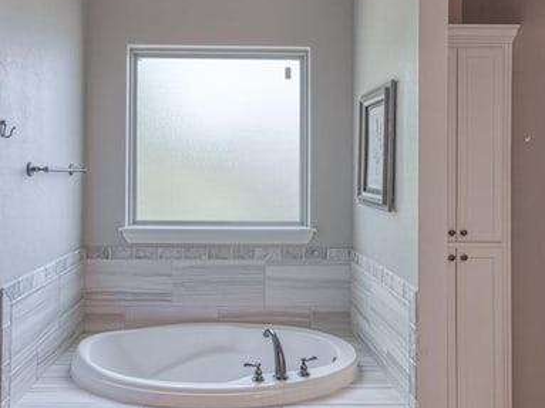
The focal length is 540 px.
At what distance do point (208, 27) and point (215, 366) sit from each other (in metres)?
1.88

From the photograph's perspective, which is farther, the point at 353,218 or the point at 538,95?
the point at 353,218

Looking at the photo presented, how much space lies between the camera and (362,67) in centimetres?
293

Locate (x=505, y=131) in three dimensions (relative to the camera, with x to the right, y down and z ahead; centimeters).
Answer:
(117, -37, 280)

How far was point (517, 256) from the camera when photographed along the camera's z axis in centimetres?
281

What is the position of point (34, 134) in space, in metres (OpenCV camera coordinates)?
(-1.02, -0.30, 2.25)

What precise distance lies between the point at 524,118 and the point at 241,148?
150cm

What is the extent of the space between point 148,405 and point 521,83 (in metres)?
2.30

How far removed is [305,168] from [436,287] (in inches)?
48.6

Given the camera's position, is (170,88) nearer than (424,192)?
No

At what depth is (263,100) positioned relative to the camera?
3182mm

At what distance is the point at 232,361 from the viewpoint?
9.72ft

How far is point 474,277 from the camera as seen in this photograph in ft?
9.24

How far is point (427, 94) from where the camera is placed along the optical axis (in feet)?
6.97

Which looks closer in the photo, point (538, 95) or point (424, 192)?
point (424, 192)

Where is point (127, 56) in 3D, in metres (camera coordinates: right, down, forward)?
(-0.84, -0.85, 3.03)

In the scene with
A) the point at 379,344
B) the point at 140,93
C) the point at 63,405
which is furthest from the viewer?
the point at 140,93

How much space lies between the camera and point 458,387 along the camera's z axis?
2818 millimetres

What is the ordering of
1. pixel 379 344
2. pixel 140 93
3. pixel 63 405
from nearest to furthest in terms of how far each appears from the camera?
pixel 63 405 → pixel 379 344 → pixel 140 93

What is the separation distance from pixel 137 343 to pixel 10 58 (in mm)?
1617

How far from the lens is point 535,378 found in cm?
274

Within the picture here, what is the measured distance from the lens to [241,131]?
10.4 ft

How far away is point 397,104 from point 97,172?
170cm
